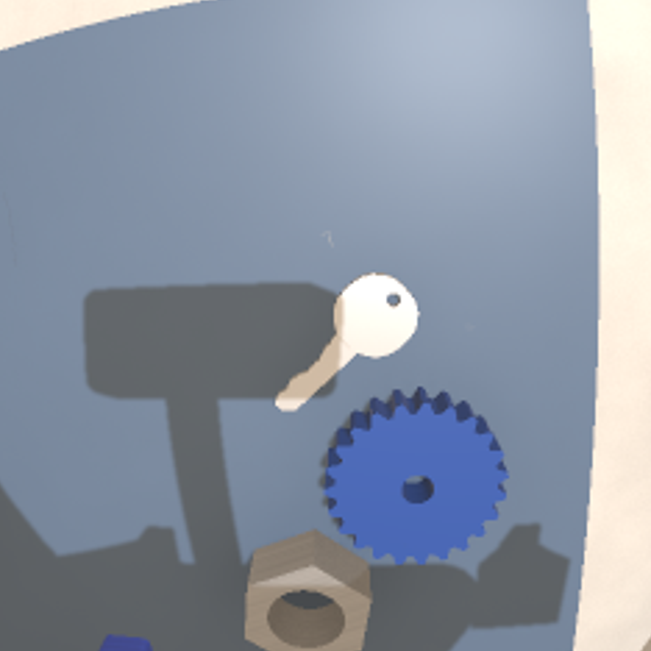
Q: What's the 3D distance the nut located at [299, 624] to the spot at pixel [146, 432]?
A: Around 8.2 centimetres
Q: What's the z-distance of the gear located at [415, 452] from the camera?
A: Around 17.3 centimetres
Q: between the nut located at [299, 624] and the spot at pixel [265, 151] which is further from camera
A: The nut located at [299, 624]
